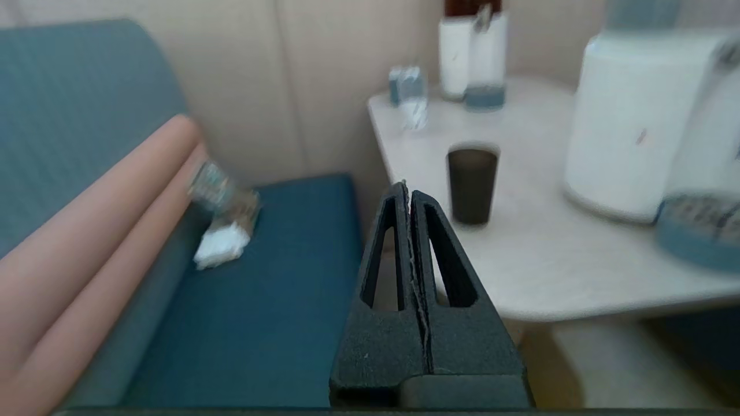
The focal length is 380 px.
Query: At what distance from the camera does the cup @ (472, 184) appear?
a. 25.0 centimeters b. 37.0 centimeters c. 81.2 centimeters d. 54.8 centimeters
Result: d.
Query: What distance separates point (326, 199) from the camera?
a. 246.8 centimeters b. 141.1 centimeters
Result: b.
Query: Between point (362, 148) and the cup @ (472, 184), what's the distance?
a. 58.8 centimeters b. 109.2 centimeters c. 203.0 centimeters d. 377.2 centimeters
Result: b.
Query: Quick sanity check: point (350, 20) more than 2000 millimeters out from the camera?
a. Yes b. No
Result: b.
